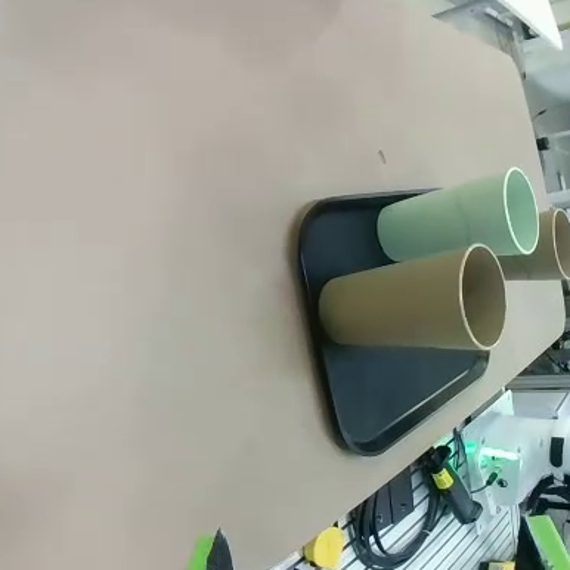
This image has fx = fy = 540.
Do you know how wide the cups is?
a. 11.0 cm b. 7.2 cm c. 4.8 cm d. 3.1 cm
b

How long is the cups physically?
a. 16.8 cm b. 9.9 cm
a

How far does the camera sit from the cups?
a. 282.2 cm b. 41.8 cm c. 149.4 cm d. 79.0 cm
b

